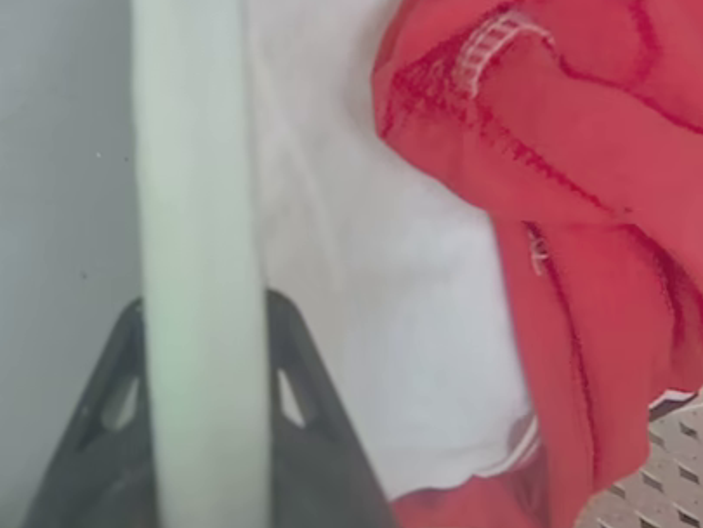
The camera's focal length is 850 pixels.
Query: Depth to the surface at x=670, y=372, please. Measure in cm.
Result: 21.4cm
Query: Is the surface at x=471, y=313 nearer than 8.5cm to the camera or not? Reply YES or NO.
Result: NO
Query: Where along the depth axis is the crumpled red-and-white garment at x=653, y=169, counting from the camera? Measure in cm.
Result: 18.3cm
